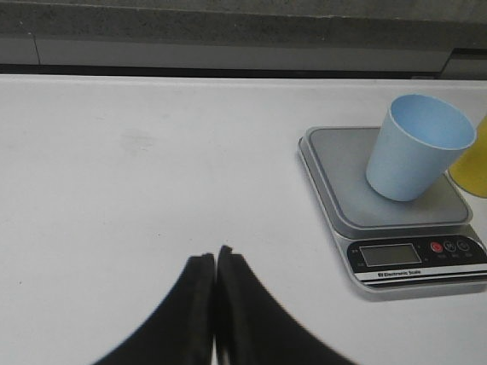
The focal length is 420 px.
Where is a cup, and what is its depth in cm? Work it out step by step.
Location: (437, 136)
Edge pixels: (385, 118), (440, 173)
Size in the image = √((440 - 385)² + (173 - 118)²) = 78 px
Actual size ≈ 7.0 cm
Distance from the camera = focal length · actual size / size in the image = 420 · 7.0 / 78 = 37.7 cm
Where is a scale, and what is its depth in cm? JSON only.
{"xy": [420, 242], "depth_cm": 40.3}
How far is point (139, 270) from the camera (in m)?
0.374
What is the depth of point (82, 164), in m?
0.454
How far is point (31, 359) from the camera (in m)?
0.314
